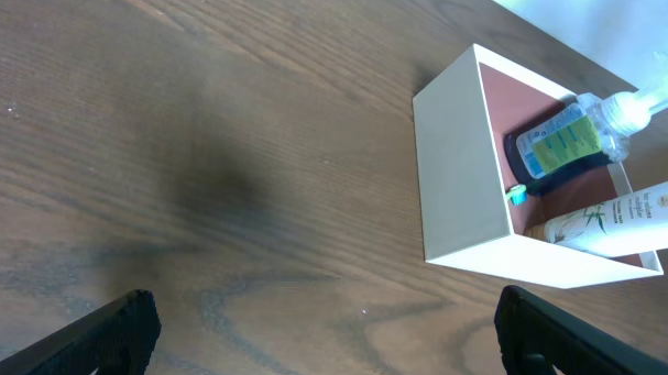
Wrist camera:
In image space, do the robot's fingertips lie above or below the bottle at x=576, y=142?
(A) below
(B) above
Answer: (A)
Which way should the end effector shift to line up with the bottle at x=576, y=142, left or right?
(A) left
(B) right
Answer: (B)
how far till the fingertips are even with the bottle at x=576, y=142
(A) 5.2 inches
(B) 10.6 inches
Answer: (B)
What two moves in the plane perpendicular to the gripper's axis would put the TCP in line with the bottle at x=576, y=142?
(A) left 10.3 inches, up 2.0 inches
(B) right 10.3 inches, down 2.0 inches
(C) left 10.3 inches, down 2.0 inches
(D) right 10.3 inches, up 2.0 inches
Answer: (B)
